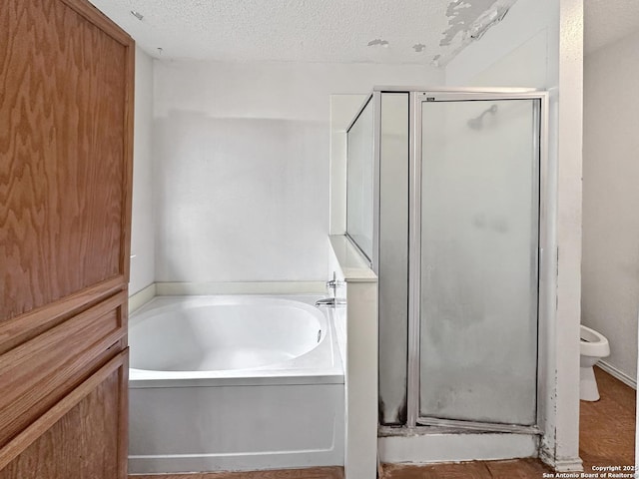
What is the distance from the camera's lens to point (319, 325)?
236 centimetres

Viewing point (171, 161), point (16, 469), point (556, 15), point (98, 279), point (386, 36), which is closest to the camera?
point (16, 469)

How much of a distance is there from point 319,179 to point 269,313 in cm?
108

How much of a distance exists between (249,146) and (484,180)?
177 cm

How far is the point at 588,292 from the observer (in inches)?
113

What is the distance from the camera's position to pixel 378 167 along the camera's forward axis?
5.47 feet

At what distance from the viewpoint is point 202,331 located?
2668 mm

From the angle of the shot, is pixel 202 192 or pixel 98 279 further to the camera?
pixel 202 192

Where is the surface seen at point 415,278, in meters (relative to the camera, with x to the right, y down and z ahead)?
(0.43, 0.18, 1.69)

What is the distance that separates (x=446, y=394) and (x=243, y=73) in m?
2.50

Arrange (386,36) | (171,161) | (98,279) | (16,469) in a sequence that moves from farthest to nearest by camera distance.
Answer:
(171,161) > (386,36) > (98,279) > (16,469)

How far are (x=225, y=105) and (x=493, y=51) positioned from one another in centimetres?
182

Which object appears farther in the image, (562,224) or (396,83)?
(396,83)

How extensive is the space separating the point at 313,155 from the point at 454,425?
2.00 metres

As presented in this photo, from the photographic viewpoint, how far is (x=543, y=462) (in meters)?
1.69

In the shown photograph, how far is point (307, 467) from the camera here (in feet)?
5.49

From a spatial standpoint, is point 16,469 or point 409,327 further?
point 409,327

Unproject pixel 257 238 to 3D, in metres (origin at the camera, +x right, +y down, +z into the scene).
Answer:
(-0.48, -0.01, 2.88)

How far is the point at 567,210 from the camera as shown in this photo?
5.31 ft

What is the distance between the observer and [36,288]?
2.27ft

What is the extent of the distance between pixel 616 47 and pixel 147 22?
3.02 meters

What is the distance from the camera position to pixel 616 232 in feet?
8.47

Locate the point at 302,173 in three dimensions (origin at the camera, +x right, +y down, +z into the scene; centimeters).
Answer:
(-13, -51, 287)
